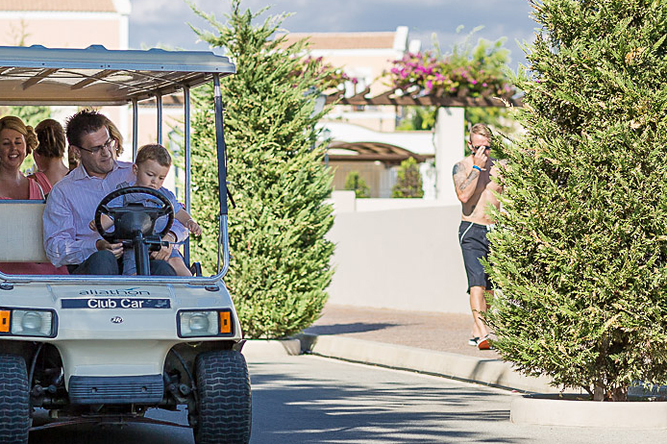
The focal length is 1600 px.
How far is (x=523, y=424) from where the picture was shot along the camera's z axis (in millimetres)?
10738

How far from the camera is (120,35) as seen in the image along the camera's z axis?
6581 cm

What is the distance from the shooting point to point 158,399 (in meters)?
9.06

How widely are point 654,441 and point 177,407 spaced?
2947 mm

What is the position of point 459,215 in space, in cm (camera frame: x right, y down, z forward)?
(194, -10, 2459)

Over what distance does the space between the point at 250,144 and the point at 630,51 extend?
296 inches

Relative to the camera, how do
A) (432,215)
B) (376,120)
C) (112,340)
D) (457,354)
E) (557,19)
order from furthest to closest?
(376,120) → (432,215) → (457,354) → (557,19) → (112,340)

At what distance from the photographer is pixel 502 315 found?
1078 cm

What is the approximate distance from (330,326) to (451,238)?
15.3ft

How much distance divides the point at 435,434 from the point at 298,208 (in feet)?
24.6

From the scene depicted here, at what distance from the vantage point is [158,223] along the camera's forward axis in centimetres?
977

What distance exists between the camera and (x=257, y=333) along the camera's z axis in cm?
1755

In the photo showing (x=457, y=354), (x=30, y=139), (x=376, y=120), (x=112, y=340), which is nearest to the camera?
(x=112, y=340)

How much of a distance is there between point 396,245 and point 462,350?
1153cm

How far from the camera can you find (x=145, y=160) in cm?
1018

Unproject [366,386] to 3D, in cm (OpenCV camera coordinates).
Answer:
(28, 139, 1359)

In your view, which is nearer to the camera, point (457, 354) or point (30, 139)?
point (30, 139)

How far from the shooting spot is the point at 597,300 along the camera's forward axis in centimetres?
1038

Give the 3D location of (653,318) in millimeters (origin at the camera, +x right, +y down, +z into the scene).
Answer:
(2068, 626, 10347)

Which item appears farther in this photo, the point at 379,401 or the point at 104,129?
the point at 379,401

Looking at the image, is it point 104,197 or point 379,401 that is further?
point 379,401

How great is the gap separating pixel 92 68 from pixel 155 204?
981 mm

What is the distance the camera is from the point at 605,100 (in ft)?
34.0
